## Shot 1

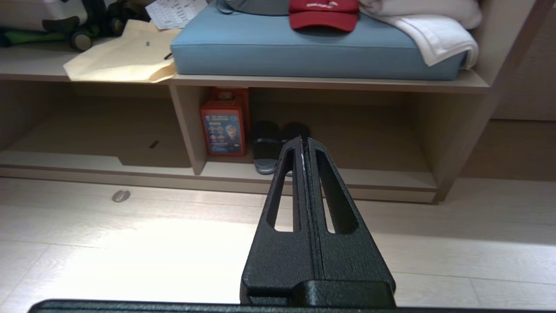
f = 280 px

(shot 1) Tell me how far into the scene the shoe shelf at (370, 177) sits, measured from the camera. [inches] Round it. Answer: 37
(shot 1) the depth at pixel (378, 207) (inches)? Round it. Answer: 37
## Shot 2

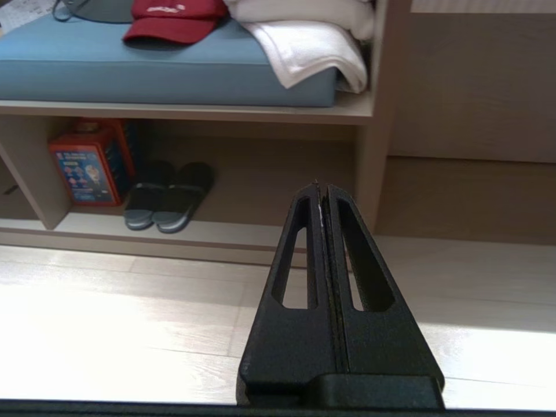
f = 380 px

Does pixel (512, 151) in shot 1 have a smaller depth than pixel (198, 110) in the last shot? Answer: No.
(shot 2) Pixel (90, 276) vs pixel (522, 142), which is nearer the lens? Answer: pixel (90, 276)
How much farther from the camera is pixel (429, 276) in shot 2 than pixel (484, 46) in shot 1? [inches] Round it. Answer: 9
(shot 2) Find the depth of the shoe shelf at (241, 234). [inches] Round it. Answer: 38
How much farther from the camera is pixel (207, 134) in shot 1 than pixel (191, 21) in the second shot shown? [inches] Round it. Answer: 9
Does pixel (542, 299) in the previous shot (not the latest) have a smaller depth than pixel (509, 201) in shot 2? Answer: Yes.
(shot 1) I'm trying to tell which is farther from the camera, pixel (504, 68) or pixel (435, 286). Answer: pixel (435, 286)
